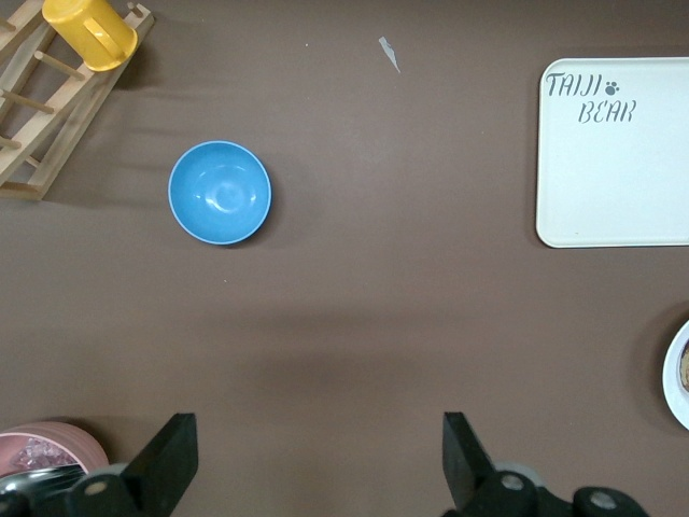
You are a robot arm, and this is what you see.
Operator: Would a gripper entering from the left border of the photo reach the pink bowl located at 68,436 sooner than one entering from the right border?
Robot: yes
Operator: To reach the blue bowl located at 219,189 from the image centre, should the gripper move away from or towards the image's left edge?
Robot: towards
Operator: If the image were rotated a full 360 degrees, which side would the pink bowl located at 68,436 be on, right or left?
Robot: left
